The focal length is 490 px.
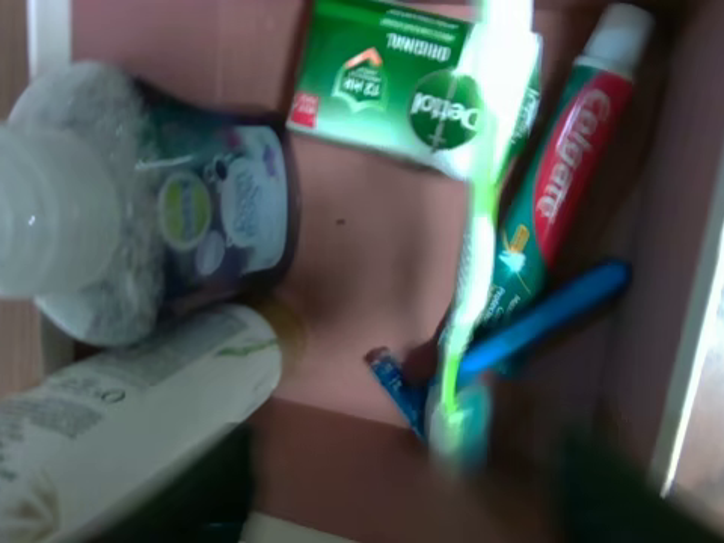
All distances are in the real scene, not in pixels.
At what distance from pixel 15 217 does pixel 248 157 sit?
0.273 feet

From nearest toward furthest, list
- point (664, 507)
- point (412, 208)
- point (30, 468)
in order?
point (664, 507), point (30, 468), point (412, 208)

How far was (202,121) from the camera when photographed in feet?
0.54

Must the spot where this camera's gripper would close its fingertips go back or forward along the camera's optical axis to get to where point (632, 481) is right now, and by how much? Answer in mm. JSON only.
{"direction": "back", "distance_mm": 30}

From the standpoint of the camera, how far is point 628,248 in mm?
187

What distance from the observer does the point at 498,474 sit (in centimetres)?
20.6

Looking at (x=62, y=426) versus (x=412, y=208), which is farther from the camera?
(x=412, y=208)

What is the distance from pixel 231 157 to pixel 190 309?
0.06 m

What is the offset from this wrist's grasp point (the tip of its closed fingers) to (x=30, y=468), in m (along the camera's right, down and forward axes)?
(-0.080, 0.010, 0.020)

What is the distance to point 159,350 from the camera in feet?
0.54

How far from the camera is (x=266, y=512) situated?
0.17 m

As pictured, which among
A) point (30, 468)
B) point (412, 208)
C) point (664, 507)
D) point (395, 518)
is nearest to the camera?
point (664, 507)

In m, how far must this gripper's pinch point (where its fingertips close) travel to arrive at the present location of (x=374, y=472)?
0.12

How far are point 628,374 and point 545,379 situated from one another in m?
0.05

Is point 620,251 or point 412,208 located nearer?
point 620,251

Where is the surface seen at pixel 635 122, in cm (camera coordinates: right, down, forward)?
(10.5, -5.7, 17.9)

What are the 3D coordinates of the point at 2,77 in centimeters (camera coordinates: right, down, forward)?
(-19.3, -10.4, 27.5)

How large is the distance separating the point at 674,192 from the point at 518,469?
0.13 m

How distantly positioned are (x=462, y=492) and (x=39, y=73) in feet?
0.67

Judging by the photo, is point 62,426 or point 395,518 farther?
point 395,518

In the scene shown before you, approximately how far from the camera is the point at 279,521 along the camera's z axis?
0.560 feet

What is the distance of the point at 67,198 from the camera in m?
0.12

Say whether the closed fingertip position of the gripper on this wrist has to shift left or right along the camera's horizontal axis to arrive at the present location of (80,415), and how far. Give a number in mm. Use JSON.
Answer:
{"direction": "left", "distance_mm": 79}

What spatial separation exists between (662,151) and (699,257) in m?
0.07

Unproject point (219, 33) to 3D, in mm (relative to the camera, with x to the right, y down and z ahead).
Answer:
(-65, -109, 228)

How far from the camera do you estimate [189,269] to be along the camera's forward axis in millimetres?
158

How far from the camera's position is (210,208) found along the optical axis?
0.536 ft
